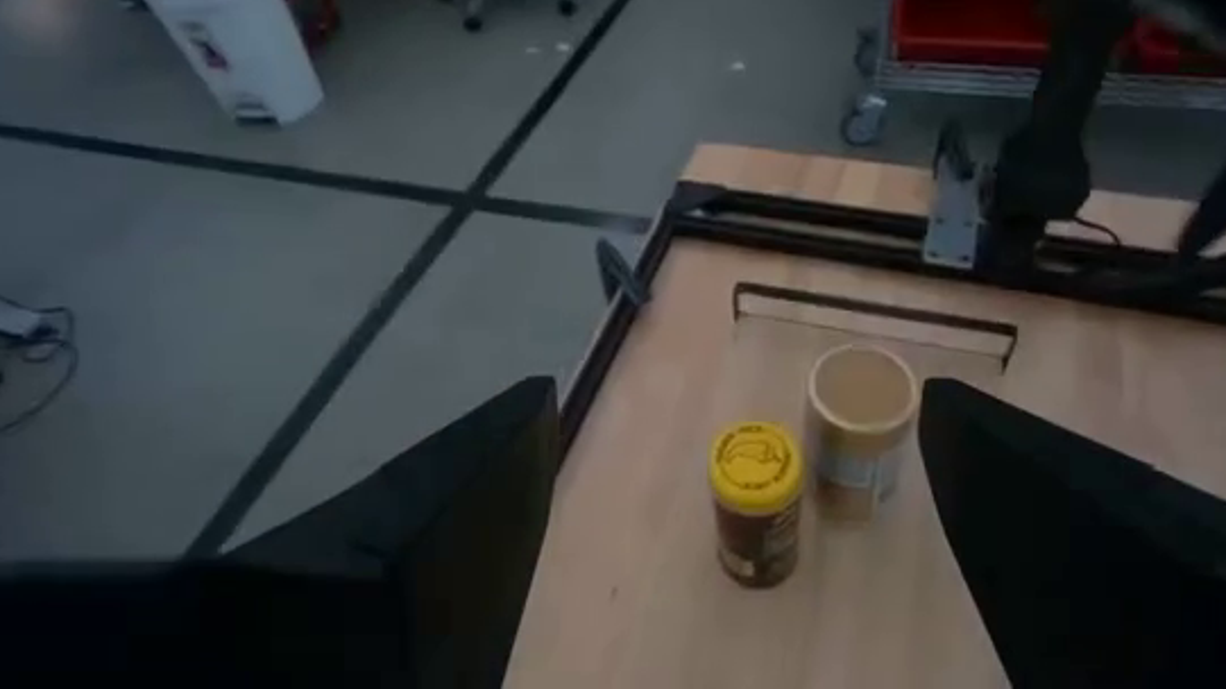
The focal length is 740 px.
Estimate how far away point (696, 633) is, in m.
0.418
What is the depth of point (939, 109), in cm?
241.1
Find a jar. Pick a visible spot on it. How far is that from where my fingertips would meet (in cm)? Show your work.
Where the fingertips would meet: pixel (743, 416), depth ≈ 11.0 cm
Jar: pixel (753, 449), depth ≈ 37.3 cm
Forward = object depth - fingertip depth = 37.3 - 11.0 = 26.3 cm
Right of the fingertips ≈ 2.9 cm
Down from the fingertips ≈ 6.3 cm
Straight-line distance = √(forward² + right² + down²) = √(26.3² + 2.9² + 6.3²) = 27.2 cm
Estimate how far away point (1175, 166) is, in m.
2.076
